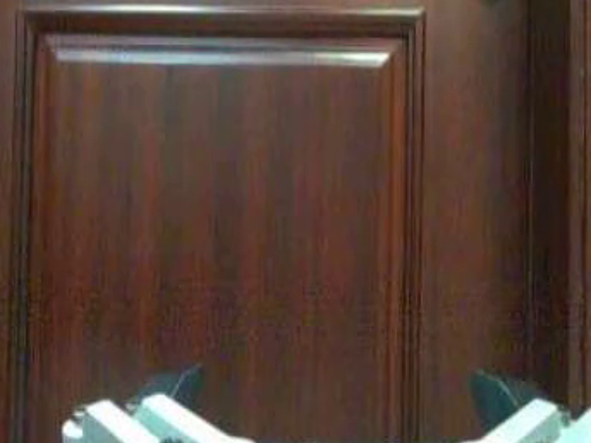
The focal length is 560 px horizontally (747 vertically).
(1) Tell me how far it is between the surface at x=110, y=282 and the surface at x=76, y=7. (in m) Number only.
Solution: 0.233
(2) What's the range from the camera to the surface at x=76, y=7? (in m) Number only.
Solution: 0.623
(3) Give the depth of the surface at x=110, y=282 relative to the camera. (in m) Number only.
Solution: 0.621
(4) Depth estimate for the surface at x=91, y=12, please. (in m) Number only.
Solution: 0.622
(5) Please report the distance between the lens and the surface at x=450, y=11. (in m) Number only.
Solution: 0.604
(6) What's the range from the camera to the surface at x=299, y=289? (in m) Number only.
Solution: 0.612
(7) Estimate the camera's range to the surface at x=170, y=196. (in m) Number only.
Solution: 0.619
